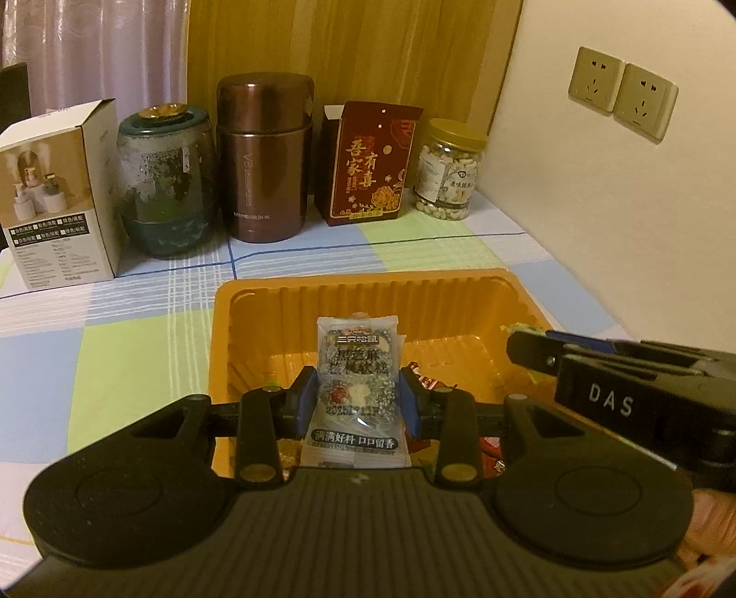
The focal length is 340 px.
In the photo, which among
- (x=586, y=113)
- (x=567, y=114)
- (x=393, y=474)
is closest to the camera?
(x=393, y=474)

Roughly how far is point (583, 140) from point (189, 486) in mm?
555

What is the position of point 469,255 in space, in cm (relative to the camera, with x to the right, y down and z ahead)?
(14.7, -4.8, 44.5)

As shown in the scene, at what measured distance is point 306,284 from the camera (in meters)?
0.266

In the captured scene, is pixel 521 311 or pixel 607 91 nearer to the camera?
pixel 521 311

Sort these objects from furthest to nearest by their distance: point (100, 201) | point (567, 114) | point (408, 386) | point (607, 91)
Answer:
point (567, 114) → point (607, 91) → point (100, 201) → point (408, 386)

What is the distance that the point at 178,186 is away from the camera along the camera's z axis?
30.9cm

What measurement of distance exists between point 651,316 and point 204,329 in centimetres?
53.8

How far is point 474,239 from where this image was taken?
477 millimetres

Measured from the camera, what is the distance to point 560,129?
1.372 ft

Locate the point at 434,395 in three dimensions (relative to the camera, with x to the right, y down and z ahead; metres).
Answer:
(0.024, 0.033, 0.104)

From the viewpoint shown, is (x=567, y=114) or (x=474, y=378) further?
(x=567, y=114)

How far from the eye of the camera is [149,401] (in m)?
0.229

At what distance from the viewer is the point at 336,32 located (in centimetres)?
35.0

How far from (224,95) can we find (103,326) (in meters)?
0.264

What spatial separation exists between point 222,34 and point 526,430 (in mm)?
453

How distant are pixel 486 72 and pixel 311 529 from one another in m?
0.623

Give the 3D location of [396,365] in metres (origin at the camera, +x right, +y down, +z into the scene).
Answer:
(0.016, 0.033, 0.150)

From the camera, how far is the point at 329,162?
394 millimetres

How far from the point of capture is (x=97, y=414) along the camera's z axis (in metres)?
0.205

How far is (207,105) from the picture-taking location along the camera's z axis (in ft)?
1.139

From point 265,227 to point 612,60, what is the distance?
527 millimetres

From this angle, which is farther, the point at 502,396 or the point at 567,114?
the point at 567,114
